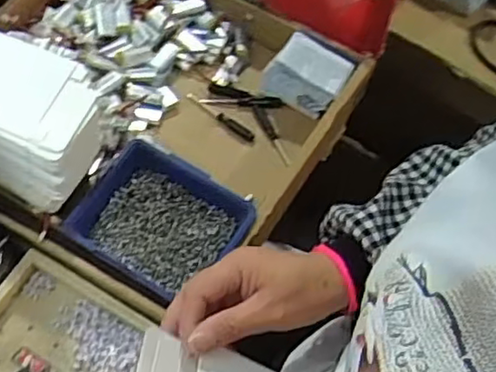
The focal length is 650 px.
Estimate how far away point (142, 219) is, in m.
0.587
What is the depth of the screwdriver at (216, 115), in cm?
71.6
